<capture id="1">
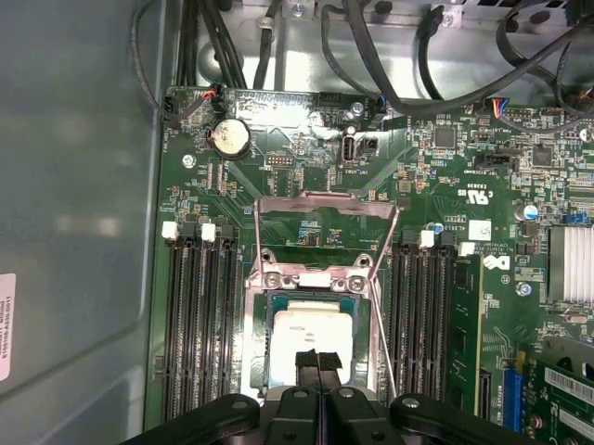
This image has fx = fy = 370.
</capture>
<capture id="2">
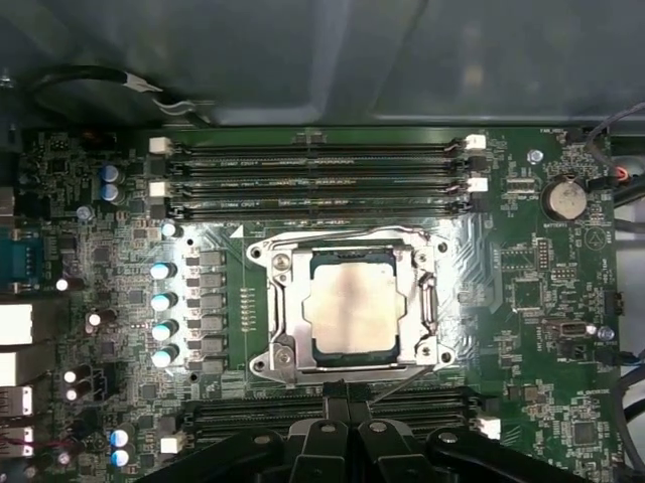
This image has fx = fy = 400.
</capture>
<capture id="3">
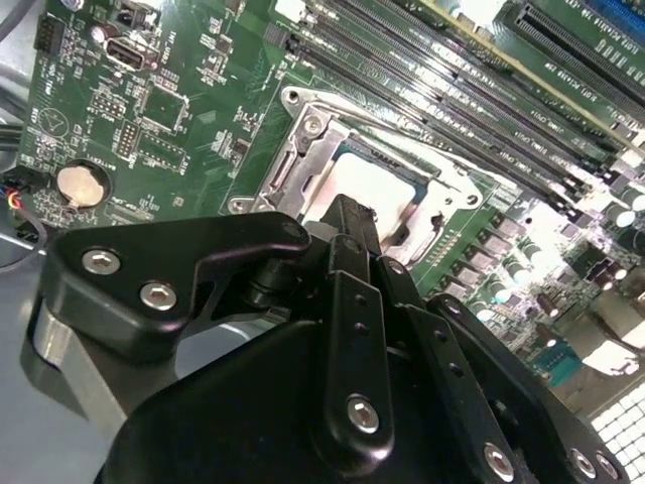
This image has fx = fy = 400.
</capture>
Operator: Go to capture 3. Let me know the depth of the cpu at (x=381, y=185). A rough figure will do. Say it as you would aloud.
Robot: Eighteen centimetres
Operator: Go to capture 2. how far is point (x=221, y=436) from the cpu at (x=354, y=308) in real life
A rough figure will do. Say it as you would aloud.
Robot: Nine centimetres
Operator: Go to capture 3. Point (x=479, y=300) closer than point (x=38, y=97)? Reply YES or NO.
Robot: NO
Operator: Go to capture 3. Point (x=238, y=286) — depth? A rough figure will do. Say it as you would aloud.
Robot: Eleven centimetres
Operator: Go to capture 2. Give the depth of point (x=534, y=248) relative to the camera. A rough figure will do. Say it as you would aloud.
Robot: Twenty-one centimetres
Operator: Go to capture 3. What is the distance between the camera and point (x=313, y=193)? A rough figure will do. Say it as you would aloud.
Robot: Eighteen centimetres
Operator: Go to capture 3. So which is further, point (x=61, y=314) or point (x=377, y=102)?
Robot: Point (x=377, y=102)
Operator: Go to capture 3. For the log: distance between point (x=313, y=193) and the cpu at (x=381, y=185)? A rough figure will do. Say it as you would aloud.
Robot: Three centimetres
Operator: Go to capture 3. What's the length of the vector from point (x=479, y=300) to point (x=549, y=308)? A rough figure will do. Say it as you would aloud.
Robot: Four centimetres
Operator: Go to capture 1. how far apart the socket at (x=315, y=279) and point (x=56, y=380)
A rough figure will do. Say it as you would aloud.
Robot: Twelve centimetres
